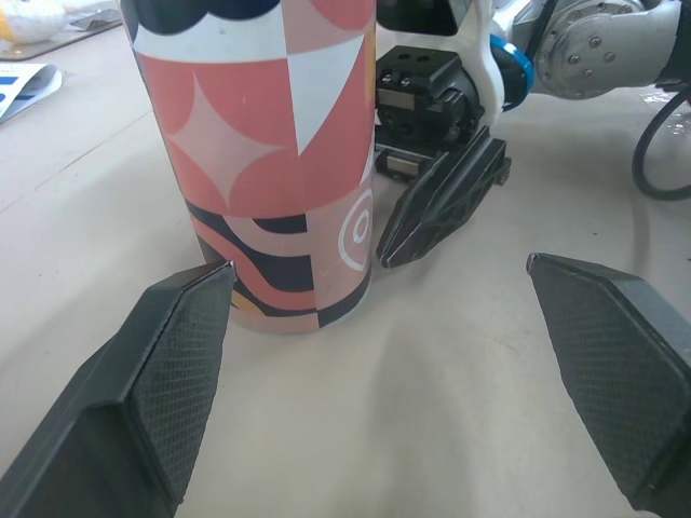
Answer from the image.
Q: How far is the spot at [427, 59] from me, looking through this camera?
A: roughly 19.2 cm
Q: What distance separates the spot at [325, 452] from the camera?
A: roughly 12.2 cm
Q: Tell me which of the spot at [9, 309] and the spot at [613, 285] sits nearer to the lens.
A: the spot at [613, 285]
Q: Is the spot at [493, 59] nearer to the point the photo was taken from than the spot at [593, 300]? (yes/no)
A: no
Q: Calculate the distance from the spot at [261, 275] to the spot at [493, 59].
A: roughly 16.4 cm
